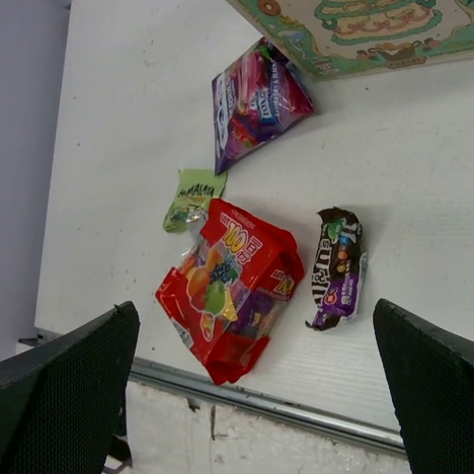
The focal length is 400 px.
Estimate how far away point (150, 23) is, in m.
0.65
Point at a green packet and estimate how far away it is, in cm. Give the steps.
Location: (199, 184)
Opposite edges: (185, 229), (205, 169)
Size in pixels = √((205 − 185)² + (229 − 169)²) = 63 px
Real size ≈ 8.3 cm
Depth = focal length × real size ÷ size in pixels = 400 × 8.3 ÷ 63 = 52.7 cm
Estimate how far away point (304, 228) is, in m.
0.42
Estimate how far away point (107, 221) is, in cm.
66.2
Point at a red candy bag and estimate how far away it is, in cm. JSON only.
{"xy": [224, 299], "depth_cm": 39.9}
